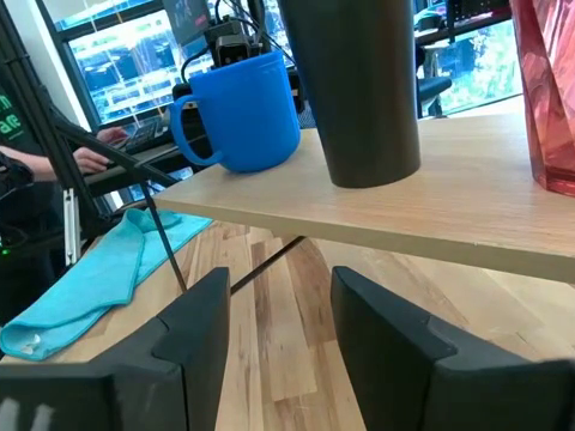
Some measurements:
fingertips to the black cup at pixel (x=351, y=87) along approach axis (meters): 0.139
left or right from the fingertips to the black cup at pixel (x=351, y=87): right
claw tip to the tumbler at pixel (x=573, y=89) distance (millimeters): 161
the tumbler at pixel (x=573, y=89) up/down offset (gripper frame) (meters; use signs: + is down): -0.049
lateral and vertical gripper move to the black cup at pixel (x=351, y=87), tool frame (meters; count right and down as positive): [0.049, -0.047]
